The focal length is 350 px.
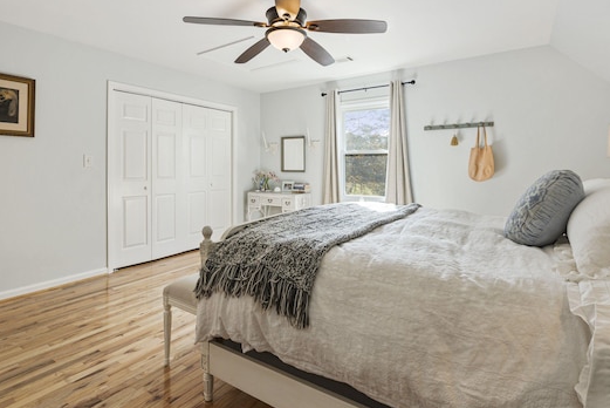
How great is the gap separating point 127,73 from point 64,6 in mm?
1187

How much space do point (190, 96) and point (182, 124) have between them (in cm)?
40

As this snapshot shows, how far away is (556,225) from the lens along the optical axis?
1546 millimetres

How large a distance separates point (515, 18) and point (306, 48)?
180 cm

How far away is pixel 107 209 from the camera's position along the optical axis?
3755 millimetres

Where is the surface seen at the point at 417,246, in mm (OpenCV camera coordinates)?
(489, 186, 1520)

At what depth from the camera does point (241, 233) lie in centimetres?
177

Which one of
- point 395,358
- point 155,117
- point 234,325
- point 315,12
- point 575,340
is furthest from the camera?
point 155,117

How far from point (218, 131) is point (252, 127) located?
0.70 m

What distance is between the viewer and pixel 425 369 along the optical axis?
3.57 feet

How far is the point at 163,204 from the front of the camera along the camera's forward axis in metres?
4.38

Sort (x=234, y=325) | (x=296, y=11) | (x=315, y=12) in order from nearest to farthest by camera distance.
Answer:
(x=234, y=325), (x=296, y=11), (x=315, y=12)

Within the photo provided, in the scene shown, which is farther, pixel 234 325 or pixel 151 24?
pixel 151 24

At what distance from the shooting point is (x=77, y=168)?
3.50 meters

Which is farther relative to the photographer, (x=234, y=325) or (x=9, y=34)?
(x=9, y=34)

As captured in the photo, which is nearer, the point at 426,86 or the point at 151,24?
the point at 151,24

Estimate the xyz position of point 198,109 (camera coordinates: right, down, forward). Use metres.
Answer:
(-1.48, -1.31, 4.75)

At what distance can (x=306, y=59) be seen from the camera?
3923 mm

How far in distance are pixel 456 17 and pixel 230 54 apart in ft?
7.42

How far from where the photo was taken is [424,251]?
56.8 inches

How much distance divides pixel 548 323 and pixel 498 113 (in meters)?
3.49

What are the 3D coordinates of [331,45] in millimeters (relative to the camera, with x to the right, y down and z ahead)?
(272, -1617, 3512)

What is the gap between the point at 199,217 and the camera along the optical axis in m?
4.90
